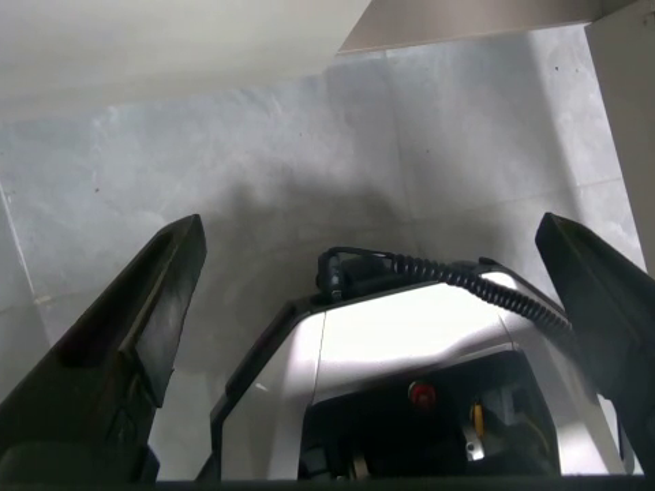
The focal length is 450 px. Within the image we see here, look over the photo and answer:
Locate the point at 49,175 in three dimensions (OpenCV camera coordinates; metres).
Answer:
(-0.366, -0.093, 0.596)

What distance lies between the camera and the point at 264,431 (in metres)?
0.453

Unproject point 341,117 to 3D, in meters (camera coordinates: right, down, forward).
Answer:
(0.023, -0.190, 0.664)

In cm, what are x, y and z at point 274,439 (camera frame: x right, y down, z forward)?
(-5.3, 20.0, 45.3)

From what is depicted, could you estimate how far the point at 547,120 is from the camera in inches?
29.04

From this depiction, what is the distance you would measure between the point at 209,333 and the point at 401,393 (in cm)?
33.7

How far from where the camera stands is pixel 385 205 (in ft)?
2.317

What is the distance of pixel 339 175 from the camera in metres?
0.681

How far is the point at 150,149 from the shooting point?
61.6cm

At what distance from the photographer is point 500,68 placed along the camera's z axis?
702mm

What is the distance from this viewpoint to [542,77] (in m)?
0.720

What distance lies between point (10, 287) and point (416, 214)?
1.895ft

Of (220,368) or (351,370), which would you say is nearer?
(351,370)

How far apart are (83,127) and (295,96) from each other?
28.6cm

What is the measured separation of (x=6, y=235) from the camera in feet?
1.901

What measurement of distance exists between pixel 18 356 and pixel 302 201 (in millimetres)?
421

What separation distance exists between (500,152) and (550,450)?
457mm

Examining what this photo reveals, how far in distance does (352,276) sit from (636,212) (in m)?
0.479

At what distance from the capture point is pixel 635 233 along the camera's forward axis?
2.645ft

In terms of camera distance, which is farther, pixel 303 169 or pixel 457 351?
pixel 303 169

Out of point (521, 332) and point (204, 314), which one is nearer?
point (521, 332)
